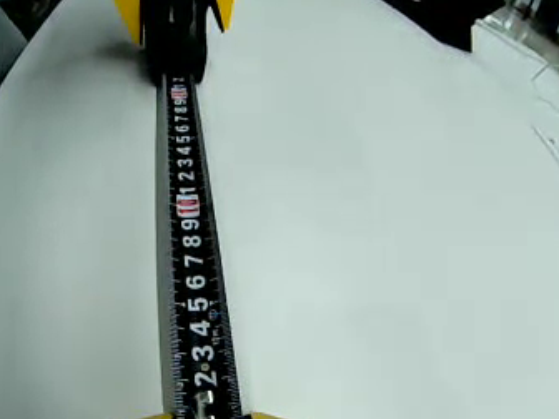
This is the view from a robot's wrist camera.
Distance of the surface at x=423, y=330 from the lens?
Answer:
I'd estimate 157 millimeters.
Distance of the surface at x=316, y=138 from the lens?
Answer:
I'd estimate 226 millimeters.
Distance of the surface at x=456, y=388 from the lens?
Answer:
I'd estimate 141 millimeters.
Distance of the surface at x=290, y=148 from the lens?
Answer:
I'd estimate 215 millimeters.
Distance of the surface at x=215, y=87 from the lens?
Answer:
I'd estimate 245 millimeters.
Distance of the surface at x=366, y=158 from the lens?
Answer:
I'd estimate 225 millimeters.
